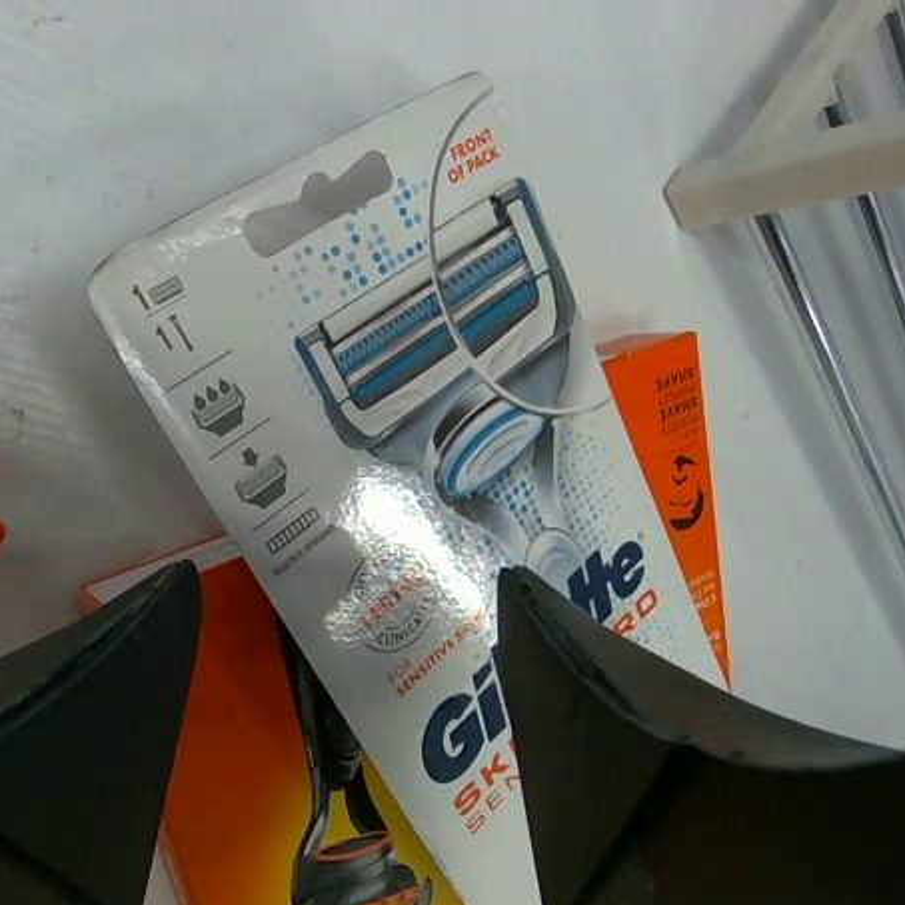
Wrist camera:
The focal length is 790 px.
(1) Would a 0.063 metres advance of the TCP along its approach vector fall short of the Gillette Skinguard pack? Yes or no?
Solution: no
